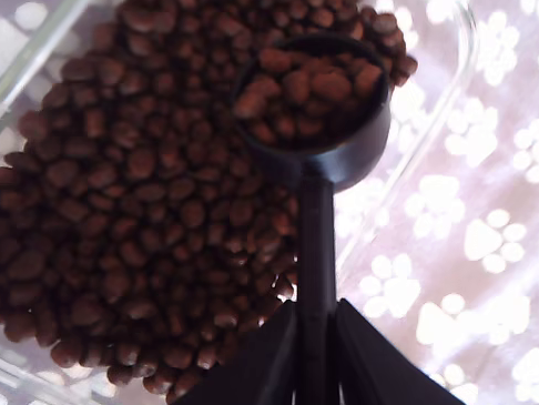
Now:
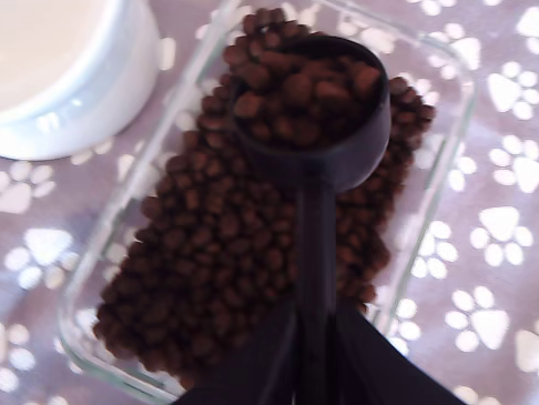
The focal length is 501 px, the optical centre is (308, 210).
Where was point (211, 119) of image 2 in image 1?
[137, 13]
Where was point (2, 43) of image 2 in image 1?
out of view
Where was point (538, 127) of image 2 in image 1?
[503, 95]
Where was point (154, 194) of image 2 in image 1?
[40, 108]
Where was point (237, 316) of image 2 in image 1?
[136, 278]
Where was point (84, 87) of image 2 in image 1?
out of view
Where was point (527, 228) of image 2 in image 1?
[462, 202]
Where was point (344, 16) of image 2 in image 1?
out of view
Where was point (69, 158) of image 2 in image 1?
out of view
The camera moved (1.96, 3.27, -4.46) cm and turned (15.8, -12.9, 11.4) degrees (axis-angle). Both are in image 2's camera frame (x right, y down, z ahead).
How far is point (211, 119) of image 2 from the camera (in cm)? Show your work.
Match in image 1: (137, 13)
Lens distortion: small
Corrected for the turn = (137, 13) rotated by (-15.8, 12.9, -11.4) degrees = (243, 188)
Shift in y = 188 - 119 = 69 px
Pixels from centre = 188 - 210 = -22 px
Depth = (focal length · move down - pixels from centre · move ahead) / shift = (501 · 3.27 - (-22) · (-4.46)) / 69 = (1638.27 - 98.12) / 69 = 1540.15 / 69 = 22.3 cm
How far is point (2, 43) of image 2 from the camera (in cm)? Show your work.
Match in image 1: out of view, so can't triangulate
Depth ≈ 23.1 cm
